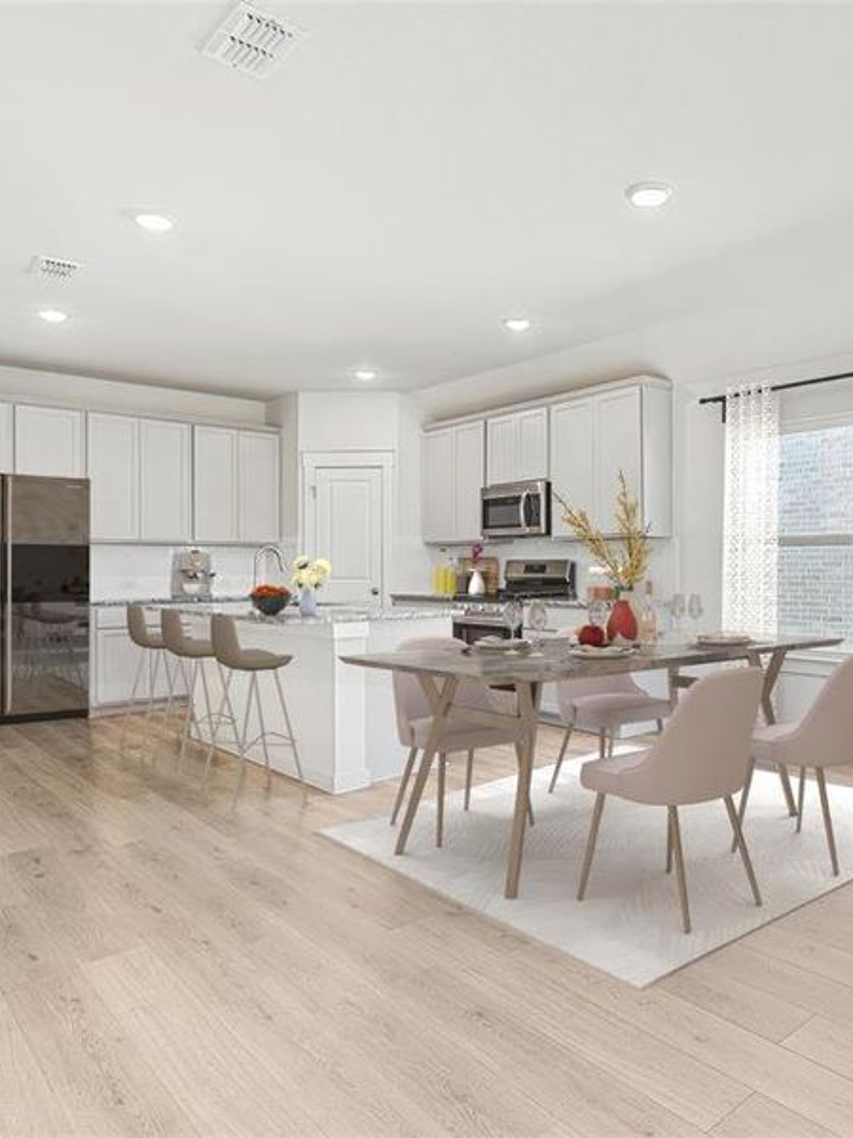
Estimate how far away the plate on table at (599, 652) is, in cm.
323.2
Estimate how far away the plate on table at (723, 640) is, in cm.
373.8
